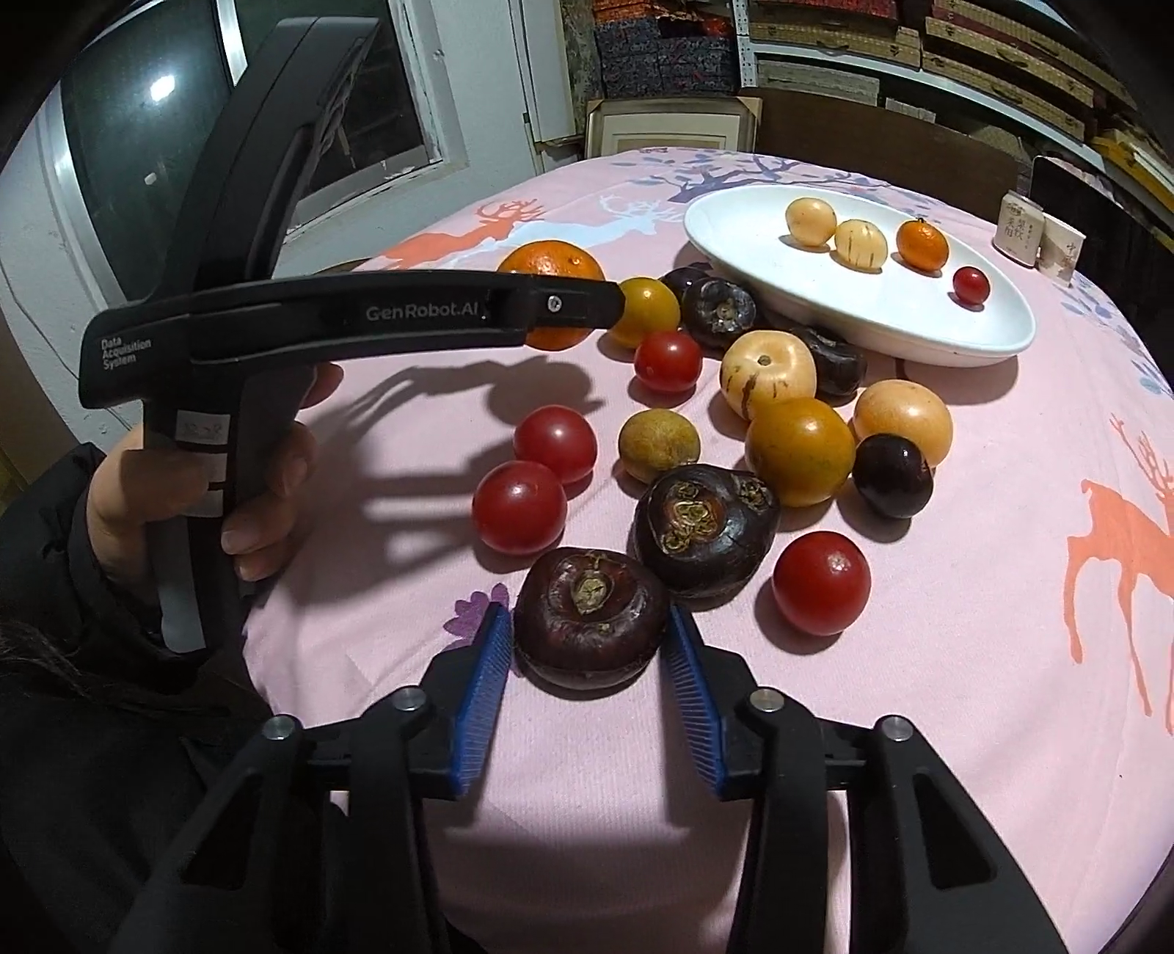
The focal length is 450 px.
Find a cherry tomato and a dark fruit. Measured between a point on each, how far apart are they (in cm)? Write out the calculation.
Cherry tomato: at (821, 581), depth ~ 10.6 cm
Dark fruit: at (588, 614), depth ~ 11.3 cm
Offset in the image plane ~ 6.1 cm
Depth offset = 11.3 - 10.6 = 0.7 cm
Straight-line distance = sqrt(offset in the image plane**2 + depth offset**2) = sqrt(6.1**2 + 0.7**2) = 6.1 cm
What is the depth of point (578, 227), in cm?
34.3
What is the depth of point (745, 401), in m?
0.159
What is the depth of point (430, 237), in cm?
37.1
